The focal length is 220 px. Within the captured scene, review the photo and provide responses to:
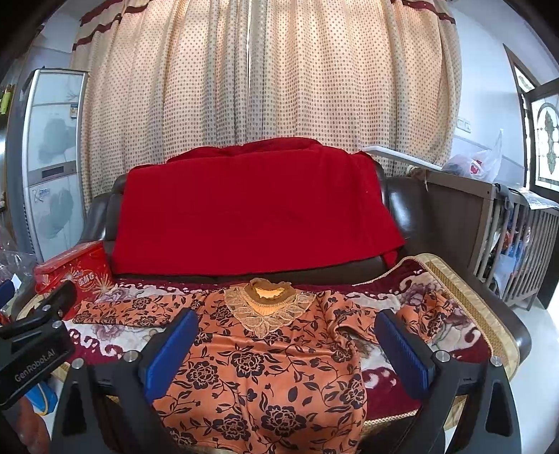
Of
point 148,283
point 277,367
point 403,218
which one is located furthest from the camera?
point 403,218

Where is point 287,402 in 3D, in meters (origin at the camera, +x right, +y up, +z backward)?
(0.012, -0.291, -0.281)

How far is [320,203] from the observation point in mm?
785

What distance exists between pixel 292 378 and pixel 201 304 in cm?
33.6

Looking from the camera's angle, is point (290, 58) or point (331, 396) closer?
point (331, 396)

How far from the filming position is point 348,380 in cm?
30.2

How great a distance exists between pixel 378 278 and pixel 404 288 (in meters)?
0.115

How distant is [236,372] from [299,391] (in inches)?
4.75

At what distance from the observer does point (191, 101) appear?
966mm

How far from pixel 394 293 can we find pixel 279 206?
1.604 ft

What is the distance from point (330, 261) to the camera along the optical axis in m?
0.742

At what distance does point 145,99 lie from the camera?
3.051 feet

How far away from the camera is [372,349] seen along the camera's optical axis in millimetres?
370

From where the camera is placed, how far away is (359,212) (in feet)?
2.504

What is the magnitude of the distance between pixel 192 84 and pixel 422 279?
4.355ft

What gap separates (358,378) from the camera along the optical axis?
0.985 feet

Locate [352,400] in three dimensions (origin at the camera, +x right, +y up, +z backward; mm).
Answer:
(125, -293, -273)

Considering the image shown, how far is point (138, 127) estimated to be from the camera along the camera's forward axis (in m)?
0.980

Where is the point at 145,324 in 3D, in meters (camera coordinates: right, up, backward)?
(-0.349, -0.243, -0.453)

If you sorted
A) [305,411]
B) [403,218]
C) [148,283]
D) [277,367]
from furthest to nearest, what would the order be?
[403,218], [148,283], [277,367], [305,411]

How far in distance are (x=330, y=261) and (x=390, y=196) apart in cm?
40.0

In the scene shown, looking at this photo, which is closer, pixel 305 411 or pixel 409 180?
pixel 305 411

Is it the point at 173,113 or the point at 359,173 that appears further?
the point at 173,113
